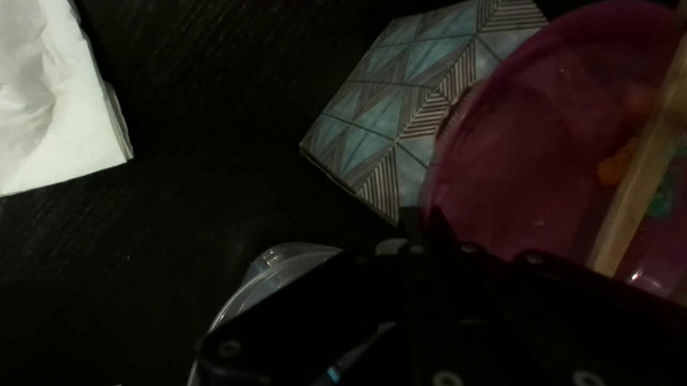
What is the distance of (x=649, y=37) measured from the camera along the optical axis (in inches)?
6.53

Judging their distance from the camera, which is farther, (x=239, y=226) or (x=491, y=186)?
(x=239, y=226)

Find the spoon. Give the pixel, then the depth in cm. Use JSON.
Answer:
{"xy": [635, 187], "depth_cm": 17.0}

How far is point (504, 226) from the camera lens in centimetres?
18.5

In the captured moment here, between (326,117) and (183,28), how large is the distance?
102 millimetres

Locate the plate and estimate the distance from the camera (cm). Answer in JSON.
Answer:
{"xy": [509, 161], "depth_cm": 17.9}

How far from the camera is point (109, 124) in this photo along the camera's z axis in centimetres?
21.7

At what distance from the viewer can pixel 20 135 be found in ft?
0.74

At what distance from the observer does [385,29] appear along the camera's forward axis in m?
0.28

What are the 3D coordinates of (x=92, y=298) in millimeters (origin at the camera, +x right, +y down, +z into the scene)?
(-173, 71, 270)

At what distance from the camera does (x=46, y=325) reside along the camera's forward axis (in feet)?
0.87

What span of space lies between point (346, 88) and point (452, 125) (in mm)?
117

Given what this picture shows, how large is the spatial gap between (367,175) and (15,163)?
210 millimetres

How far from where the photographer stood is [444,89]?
0.17 metres

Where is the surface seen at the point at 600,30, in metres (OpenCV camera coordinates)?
(0.106, -0.068, 0.164)

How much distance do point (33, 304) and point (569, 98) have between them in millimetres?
337

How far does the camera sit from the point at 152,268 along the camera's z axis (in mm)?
277

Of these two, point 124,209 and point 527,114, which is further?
point 124,209

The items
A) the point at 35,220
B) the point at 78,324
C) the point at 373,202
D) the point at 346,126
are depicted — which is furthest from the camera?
the point at 78,324
